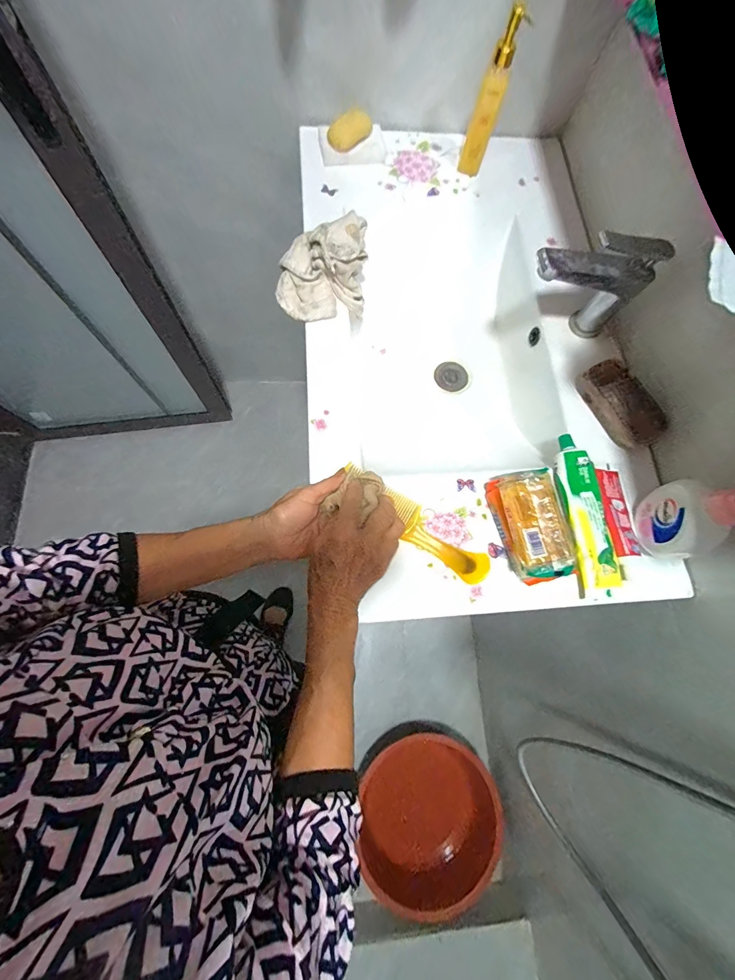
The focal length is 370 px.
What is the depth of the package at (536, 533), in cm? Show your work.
Edge pixels: (515, 472), (553, 580)
Real size ≈ 13.2 cm
Apparent size = √((553 − 515)² + (580 − 472)²) = 114 px
Depth = focal length × real size / apparent size = 370 × 13.2 / 114 = 42.8 cm
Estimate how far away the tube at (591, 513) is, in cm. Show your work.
Edge pixels: (566, 433), (607, 593)
Real size ≈ 20.5 cm
Apparent size = √((607 − 566)² + (593 − 433)²) = 165 px
Depth = focal length × real size / apparent size = 370 × 20.5 / 165 = 46.0 cm
